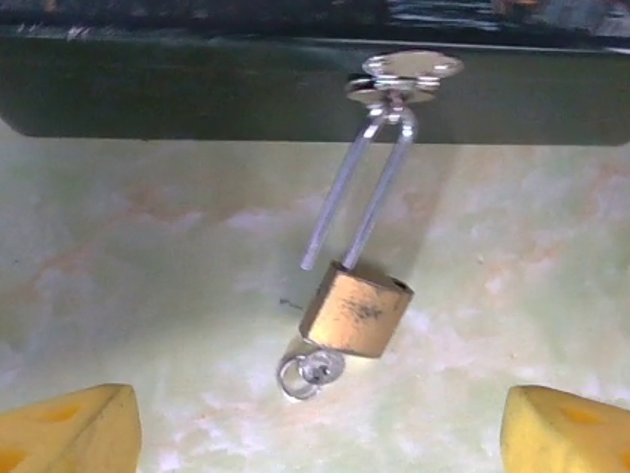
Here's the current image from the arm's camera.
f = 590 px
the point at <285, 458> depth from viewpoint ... 7.8 inches
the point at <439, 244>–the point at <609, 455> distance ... 5.8 inches
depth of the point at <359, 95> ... 6.2 inches
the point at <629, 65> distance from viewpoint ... 5.6 inches
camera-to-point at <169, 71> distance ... 5.5 inches
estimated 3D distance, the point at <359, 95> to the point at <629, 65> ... 2.7 inches
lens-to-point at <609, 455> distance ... 2.7 inches
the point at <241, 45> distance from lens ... 4.9 inches
